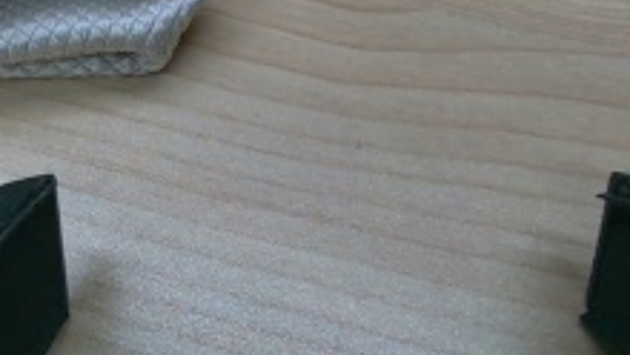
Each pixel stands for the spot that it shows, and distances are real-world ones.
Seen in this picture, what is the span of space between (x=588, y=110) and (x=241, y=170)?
0.065 meters

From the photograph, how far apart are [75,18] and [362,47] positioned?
0.055m

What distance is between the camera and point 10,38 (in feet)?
0.358

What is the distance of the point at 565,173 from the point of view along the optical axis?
4.44 inches

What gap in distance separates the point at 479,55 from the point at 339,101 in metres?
0.030

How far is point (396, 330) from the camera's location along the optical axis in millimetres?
99

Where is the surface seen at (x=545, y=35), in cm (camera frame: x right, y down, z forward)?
(4.6, -2.8, 12.7)

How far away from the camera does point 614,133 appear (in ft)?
0.384

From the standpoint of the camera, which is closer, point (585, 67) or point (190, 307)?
point (190, 307)

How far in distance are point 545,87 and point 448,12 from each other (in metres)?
0.025

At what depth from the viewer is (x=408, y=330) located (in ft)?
0.324

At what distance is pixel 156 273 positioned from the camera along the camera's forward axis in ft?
0.331

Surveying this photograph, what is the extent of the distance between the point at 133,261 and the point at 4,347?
0.035 m

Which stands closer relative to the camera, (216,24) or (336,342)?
(336,342)

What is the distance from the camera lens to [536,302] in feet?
0.334

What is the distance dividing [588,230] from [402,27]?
52 millimetres

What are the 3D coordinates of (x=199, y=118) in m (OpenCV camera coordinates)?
(-0.022, -0.011, 0.114)

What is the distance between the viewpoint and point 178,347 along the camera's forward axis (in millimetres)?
96

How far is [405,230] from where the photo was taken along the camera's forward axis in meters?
0.106

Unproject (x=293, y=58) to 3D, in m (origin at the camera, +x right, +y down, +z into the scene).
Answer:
(-0.004, -0.023, 0.121)
